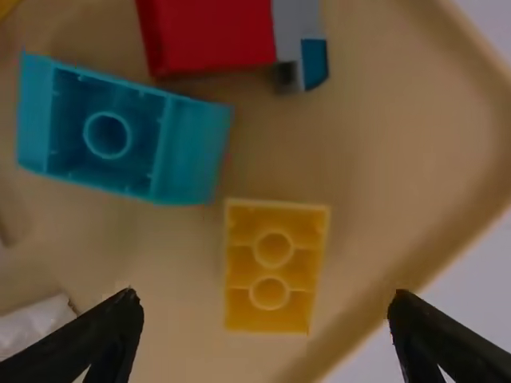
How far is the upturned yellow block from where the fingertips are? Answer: Approx. 1.3cm.
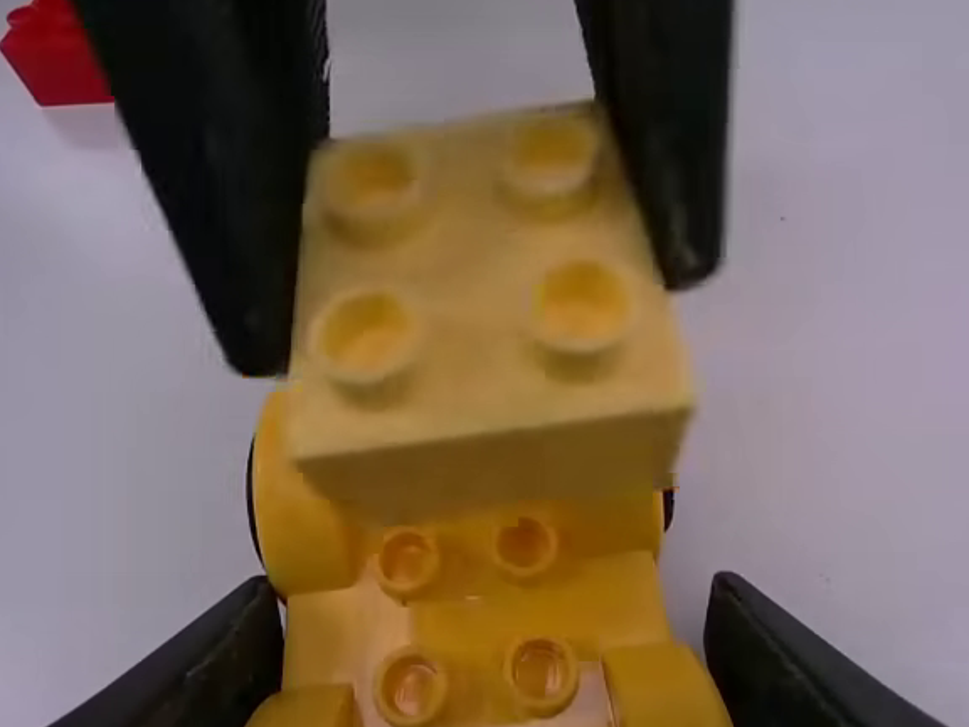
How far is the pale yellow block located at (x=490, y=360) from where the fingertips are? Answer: Approx. 5.4cm.
